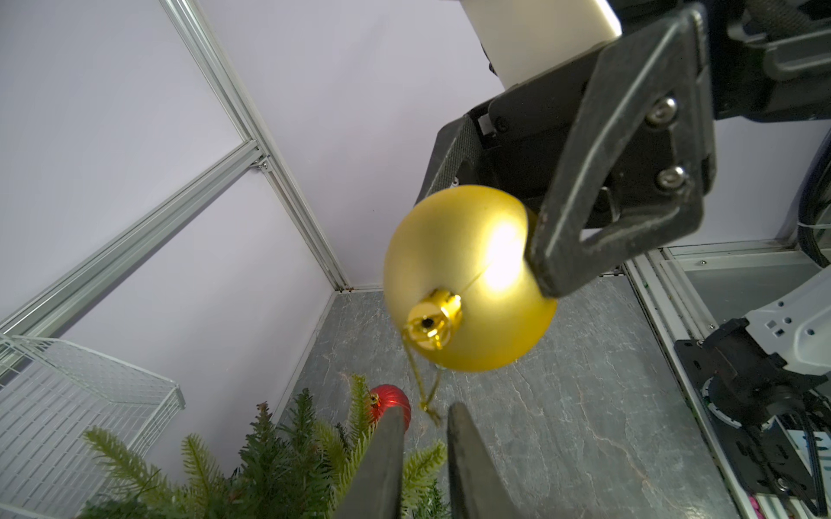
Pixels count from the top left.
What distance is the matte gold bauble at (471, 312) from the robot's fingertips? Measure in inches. About 1.9 in straight-line.
